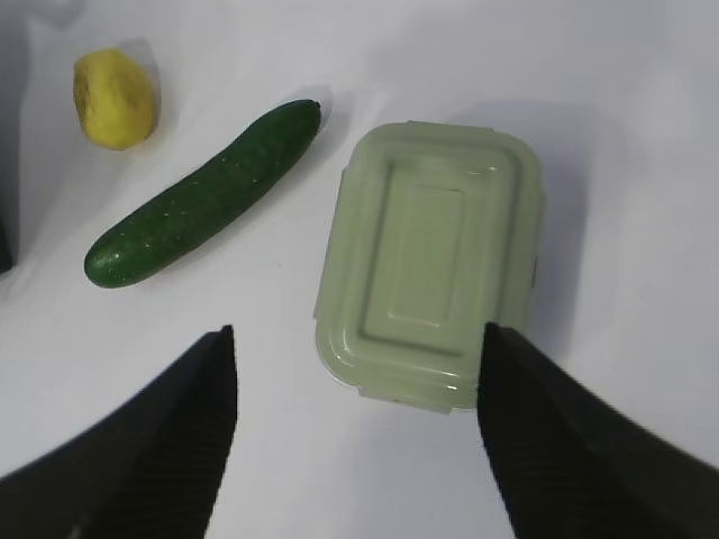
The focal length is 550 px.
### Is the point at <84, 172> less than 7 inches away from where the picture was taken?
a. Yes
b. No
b

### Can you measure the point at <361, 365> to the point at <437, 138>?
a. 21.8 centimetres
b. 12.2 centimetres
b

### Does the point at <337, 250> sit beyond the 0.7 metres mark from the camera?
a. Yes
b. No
b

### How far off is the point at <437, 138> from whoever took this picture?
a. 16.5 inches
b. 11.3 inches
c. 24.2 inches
b

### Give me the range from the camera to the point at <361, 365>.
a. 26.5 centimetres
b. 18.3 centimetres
a

